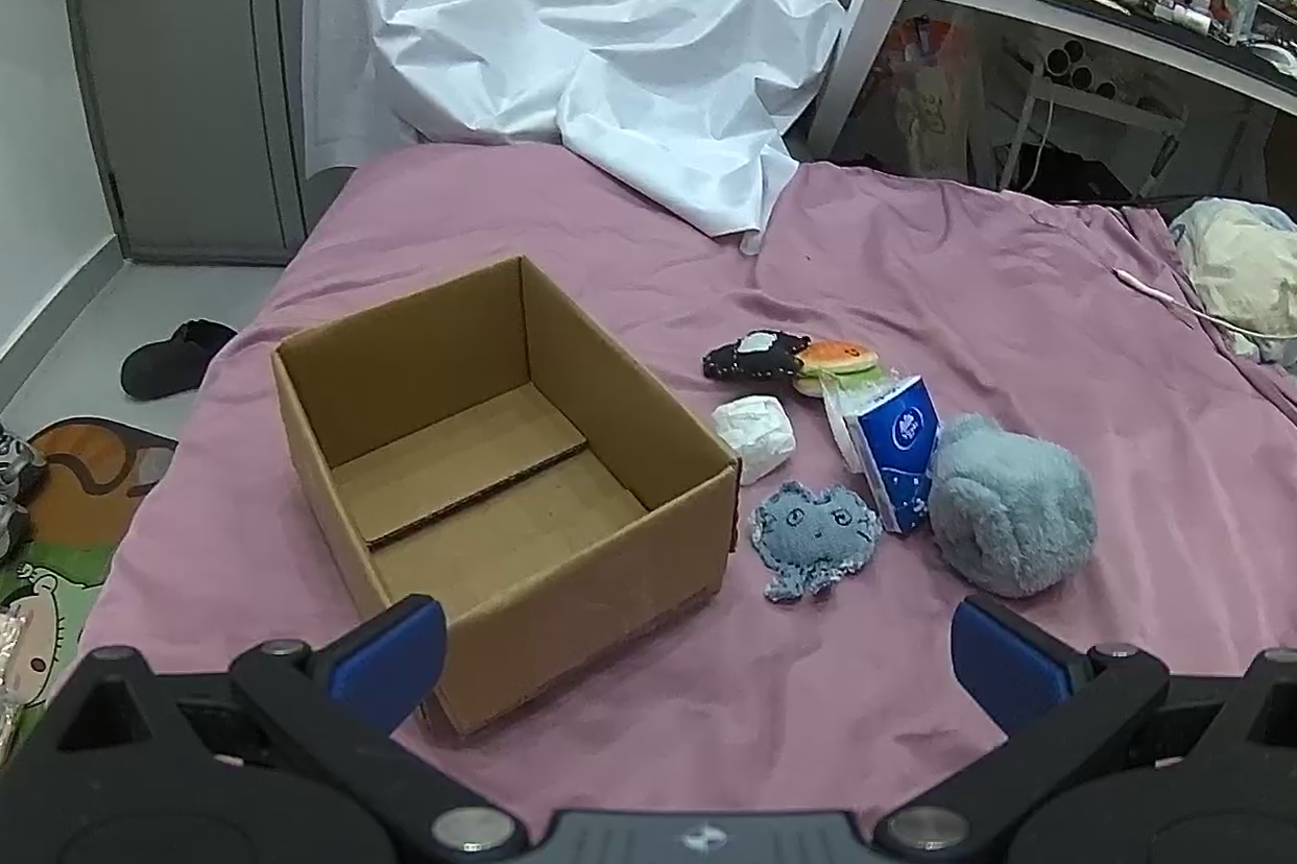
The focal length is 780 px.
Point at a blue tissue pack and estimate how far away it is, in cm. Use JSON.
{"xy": [892, 428], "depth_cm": 39.9}
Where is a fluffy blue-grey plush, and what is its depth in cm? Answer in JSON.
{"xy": [1013, 518], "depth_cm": 34.0}
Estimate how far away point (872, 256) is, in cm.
62.6
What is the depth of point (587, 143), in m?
0.712
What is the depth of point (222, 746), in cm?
7.7
